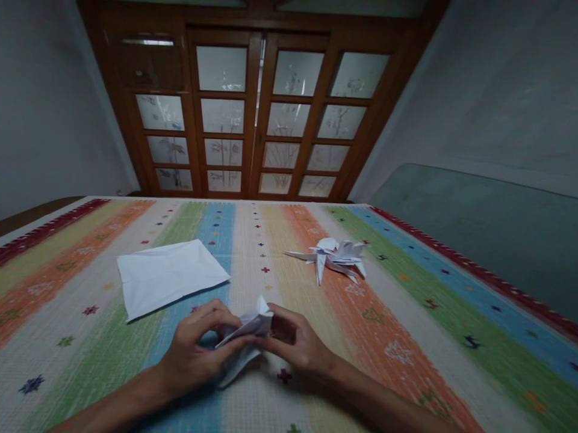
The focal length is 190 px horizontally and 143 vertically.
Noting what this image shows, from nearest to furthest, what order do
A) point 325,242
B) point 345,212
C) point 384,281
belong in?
1. point 384,281
2. point 325,242
3. point 345,212

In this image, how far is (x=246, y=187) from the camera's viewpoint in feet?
7.778

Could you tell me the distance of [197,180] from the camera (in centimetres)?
213.3

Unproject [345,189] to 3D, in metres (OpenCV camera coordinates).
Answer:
(0.675, -0.445, 2.555)

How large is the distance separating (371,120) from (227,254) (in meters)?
2.222

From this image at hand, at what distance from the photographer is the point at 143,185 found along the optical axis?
1.975 metres

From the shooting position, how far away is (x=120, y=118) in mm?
1516

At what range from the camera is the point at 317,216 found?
2.700ft

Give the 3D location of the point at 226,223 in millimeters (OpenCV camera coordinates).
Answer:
(-223, 35, 642)

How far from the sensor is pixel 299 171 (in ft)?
7.668

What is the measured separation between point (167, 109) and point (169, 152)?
517 mm

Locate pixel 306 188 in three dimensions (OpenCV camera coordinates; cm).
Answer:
(20.6, -47.0, 251.7)

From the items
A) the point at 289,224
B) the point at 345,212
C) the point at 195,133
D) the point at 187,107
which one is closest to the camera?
the point at 289,224

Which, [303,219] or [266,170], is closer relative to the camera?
[303,219]

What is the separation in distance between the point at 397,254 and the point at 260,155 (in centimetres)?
189.3

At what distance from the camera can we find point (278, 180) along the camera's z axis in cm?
240.9

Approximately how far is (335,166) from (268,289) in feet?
7.453

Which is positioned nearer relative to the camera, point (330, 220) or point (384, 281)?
point (384, 281)

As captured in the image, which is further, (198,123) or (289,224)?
(198,123)

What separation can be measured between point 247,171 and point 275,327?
2179mm

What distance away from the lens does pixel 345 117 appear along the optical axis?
1.978 m

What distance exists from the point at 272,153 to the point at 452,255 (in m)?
1.890

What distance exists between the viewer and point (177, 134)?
5.648 ft
